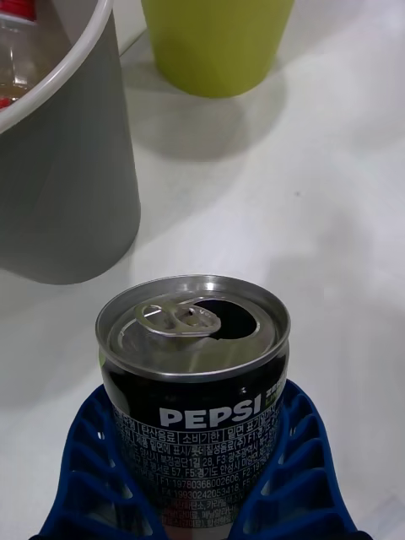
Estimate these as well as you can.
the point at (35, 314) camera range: 0.33 meters
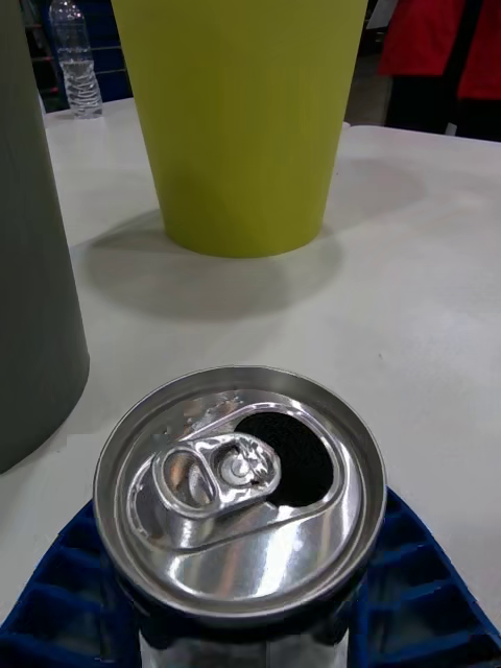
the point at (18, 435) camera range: 0.19 meters
